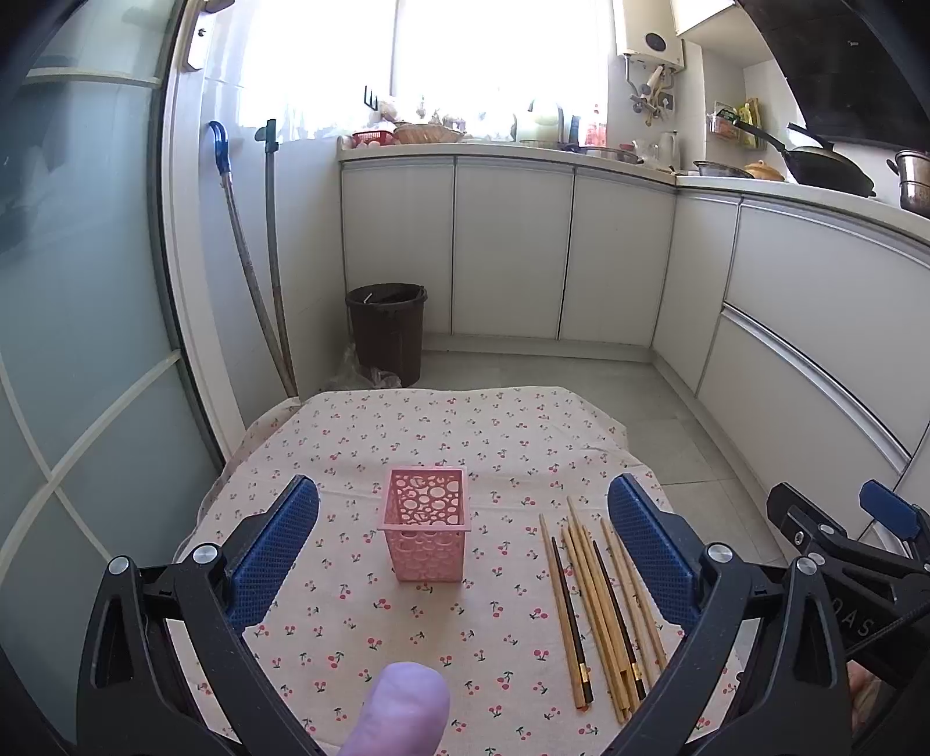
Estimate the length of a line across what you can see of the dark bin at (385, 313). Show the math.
Physical span ~ 21.8 cm
Opposite edges: (352, 330), (421, 336)
Span in the image = sqrt((421 - 352)**2 + (336 - 330)**2) = 69 px
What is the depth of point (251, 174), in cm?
57.9
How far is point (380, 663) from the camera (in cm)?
23.7
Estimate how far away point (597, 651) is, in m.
0.245
